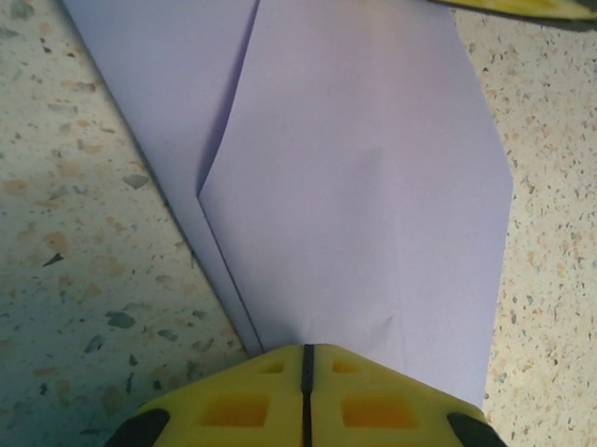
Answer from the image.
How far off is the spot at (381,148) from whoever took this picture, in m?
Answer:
Around 0.108 metres
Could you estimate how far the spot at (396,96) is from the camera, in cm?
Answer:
Around 11.1 centimetres
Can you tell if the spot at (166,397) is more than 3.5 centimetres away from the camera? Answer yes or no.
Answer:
Yes
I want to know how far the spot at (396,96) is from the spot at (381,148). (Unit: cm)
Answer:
Around 1.6 centimetres
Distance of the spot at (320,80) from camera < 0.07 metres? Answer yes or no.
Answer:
No
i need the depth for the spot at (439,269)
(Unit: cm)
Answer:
Around 11.5 centimetres
